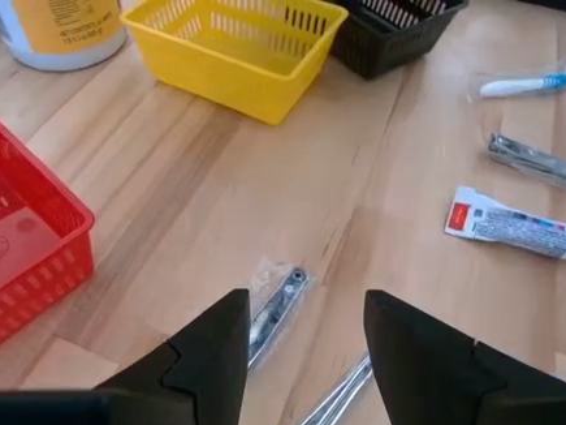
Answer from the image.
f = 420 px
Question: Please say whether the boxed toothpaste tube @ (526, 227) lies to the right of the robot's hand. (yes/no)
Answer: yes

Question: Depth to the boxed toothpaste tube @ (526, 227), please.
Answer: 10.8 inches

